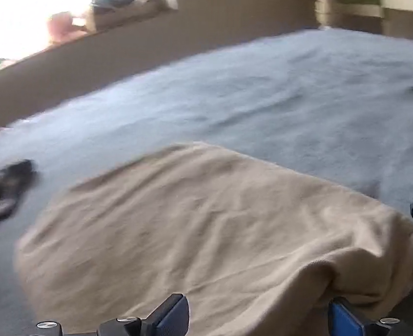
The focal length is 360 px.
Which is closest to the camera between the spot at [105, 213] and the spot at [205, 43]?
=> the spot at [105, 213]
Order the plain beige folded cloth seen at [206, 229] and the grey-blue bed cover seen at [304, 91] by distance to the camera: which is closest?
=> the plain beige folded cloth
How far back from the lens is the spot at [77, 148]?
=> 0.550 m
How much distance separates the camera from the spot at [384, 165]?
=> 0.334 m
